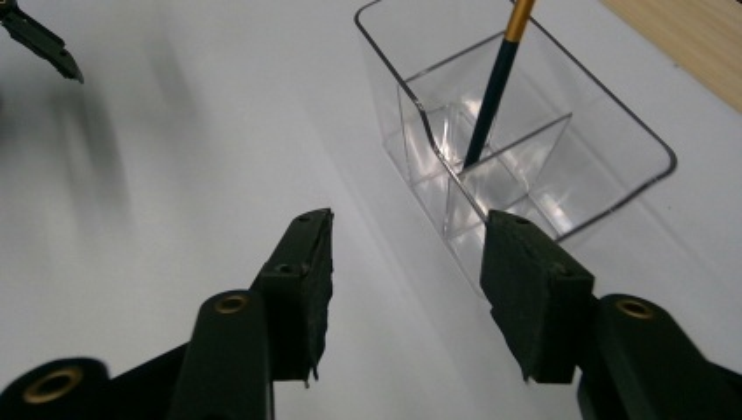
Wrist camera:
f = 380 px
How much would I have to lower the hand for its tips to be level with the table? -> I'd estimate 115 mm.
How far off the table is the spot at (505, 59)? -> It's 91 mm up.
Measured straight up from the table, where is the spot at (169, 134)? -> Its height is 0 mm.
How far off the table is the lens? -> It's 220 mm up.
